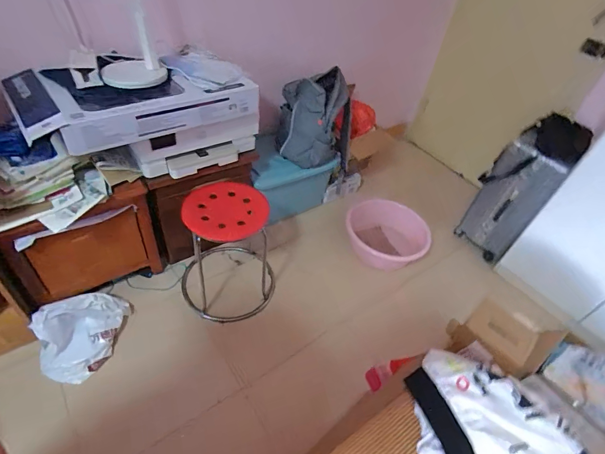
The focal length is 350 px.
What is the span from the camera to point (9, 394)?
1180 mm

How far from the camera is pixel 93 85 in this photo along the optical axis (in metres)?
1.003

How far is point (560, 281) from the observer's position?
5.193 feet

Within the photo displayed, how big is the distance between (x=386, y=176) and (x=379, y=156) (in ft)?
0.456

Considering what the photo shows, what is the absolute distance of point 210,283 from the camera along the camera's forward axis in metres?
1.484

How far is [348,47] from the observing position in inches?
58.74

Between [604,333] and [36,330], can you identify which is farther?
[604,333]

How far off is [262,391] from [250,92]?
108.7 cm

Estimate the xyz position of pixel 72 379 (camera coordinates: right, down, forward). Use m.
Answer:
(-0.758, 0.501, 1.154)

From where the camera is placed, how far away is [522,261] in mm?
1660

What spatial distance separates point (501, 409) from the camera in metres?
0.726

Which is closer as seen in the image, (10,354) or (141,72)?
(141,72)

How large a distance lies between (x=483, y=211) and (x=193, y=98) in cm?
143.0

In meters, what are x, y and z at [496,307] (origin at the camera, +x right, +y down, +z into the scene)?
(0.752, 0.312, 1.359)

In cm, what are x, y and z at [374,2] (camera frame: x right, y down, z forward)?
(25.9, -80.4, 125.2)

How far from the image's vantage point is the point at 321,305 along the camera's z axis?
1528 mm

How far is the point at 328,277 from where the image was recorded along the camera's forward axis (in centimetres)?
159.2

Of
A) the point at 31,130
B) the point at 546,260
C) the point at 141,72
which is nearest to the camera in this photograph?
the point at 31,130

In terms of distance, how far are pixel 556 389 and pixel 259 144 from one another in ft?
4.830

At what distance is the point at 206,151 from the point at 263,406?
0.959 metres

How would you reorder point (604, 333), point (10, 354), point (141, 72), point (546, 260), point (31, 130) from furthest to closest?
1. point (546, 260)
2. point (604, 333)
3. point (10, 354)
4. point (141, 72)
5. point (31, 130)

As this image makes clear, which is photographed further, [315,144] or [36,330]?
[315,144]

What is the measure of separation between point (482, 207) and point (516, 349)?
724mm
